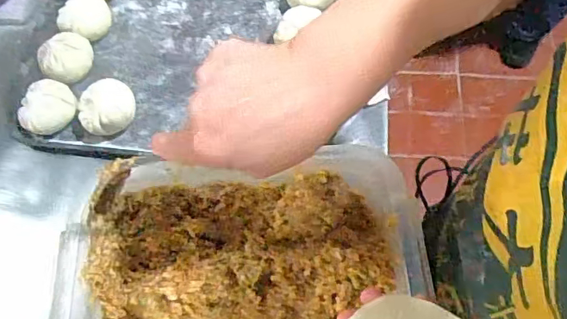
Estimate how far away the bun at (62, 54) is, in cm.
65.3
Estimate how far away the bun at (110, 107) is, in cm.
61.2
